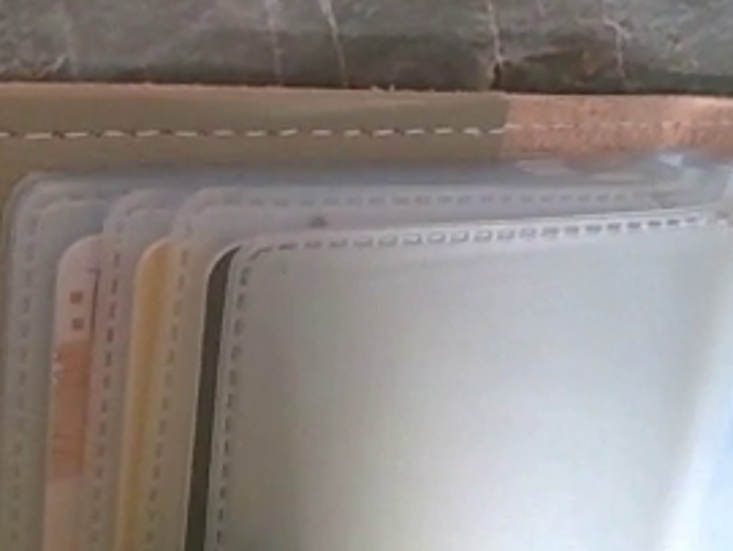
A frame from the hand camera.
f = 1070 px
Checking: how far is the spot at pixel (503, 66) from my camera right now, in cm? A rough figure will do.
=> 10
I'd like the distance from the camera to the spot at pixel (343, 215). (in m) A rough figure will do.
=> 0.09
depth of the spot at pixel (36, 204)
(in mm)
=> 82
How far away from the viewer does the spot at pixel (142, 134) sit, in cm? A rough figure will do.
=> 9
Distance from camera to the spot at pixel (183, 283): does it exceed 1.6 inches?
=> yes
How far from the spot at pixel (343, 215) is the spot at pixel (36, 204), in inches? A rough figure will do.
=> 1
